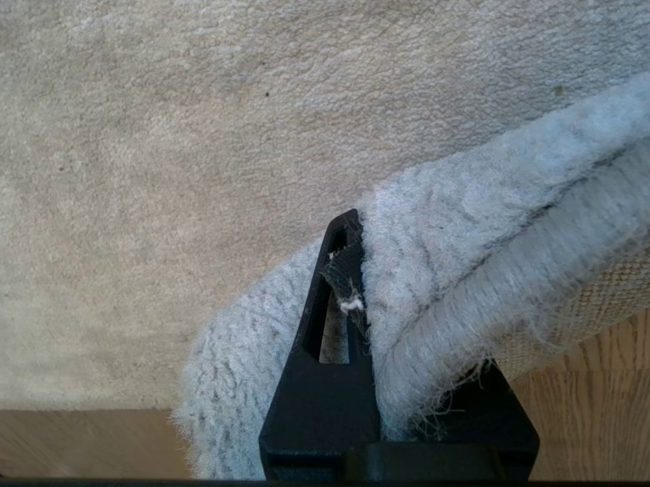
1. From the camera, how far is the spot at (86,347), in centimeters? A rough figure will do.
47 cm
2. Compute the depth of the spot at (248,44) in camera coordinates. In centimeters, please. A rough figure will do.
26 cm
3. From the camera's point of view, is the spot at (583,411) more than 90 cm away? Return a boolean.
false
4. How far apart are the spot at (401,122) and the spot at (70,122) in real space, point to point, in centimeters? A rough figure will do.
22 cm
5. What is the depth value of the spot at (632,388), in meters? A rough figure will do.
0.39 m
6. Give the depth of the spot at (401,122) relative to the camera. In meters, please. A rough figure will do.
0.27 m
